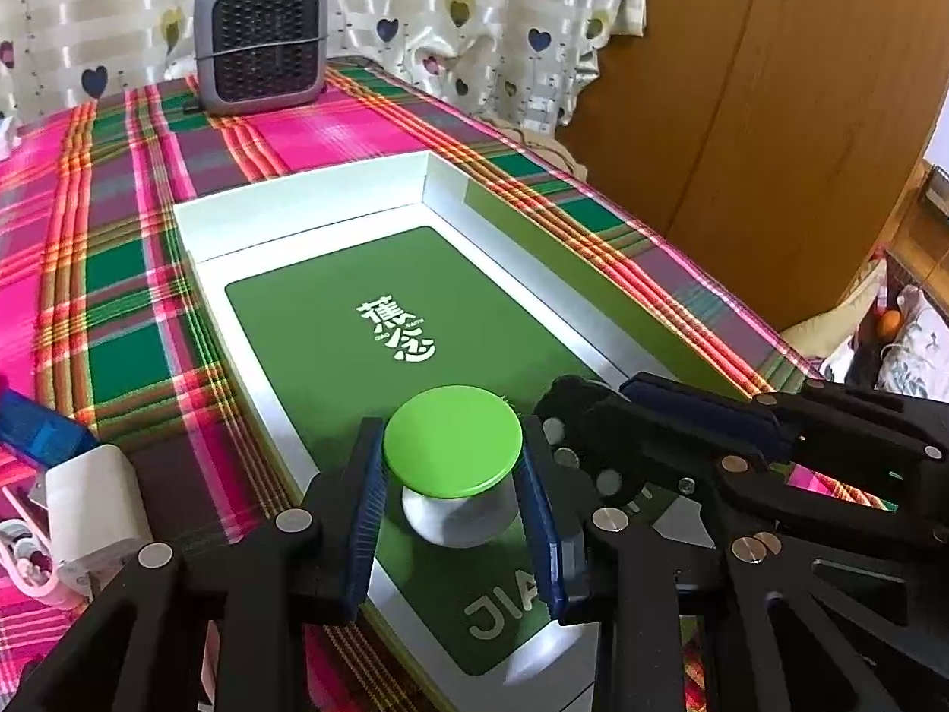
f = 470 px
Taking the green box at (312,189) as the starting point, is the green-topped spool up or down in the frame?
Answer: down
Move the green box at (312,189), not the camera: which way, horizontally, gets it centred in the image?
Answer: right
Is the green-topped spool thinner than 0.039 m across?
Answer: Yes
